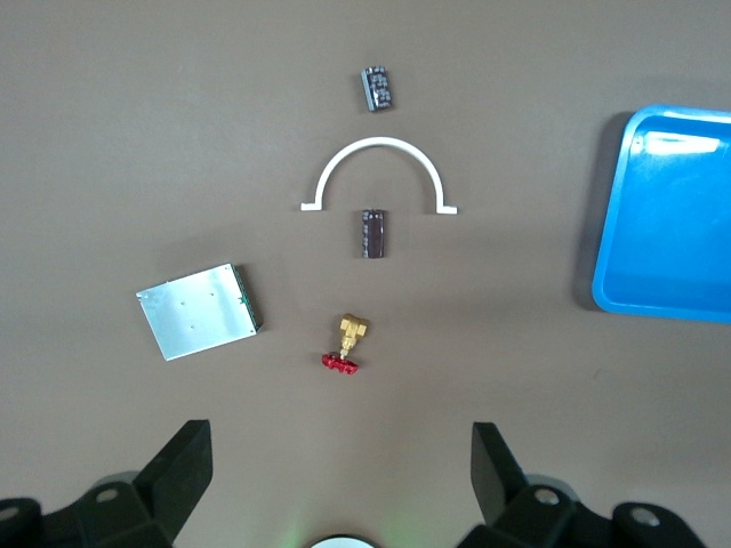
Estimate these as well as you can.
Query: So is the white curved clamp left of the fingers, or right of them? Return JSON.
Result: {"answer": "right"}
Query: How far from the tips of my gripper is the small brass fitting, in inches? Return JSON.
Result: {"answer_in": 17.0}
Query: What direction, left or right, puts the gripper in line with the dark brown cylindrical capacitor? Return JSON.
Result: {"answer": "right"}
